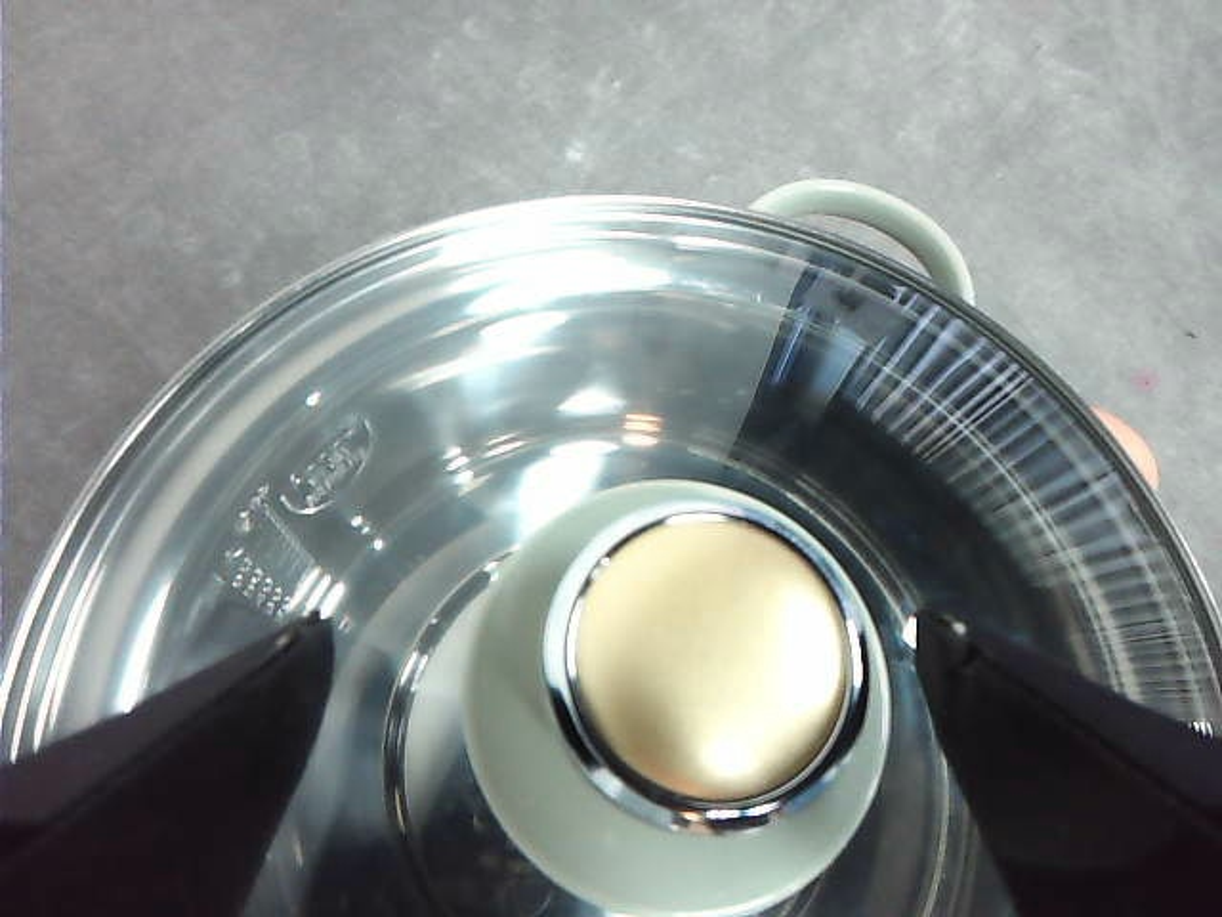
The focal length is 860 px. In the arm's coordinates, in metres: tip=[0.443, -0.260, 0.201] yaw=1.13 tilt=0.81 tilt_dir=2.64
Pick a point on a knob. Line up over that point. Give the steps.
Knob: pixel (697, 660)
Where the gripper would land: (624, 635)
Offset right in the image ≈ 0.009 m
Offset up in the image ≈ -0.006 m
Image right, in the arm's axes = (cos(yaw), sin(yaw)) = (cos(1.13), sin(1.13)) = (0.427, 0.904)
Image up, in the arm's axes = (-sin(yaw), cos(yaw)) = (-0.904, 0.427)
Move = offset right * image right + offset up * image up = 0.009 * (0.427, 0.904) + (-0.006) * (-0.904, 0.427) = (0.009, 0.006) m
Goal = tip + move = (0.443, -0.260) + (0.009, 0.006) = (0.452, -0.254) m
Distance to move = sqrt(0.009^2 + 0.006^2) = 0.011 m
Lined up already (within 0.02 m)? 0.011 < 0.02, so yes
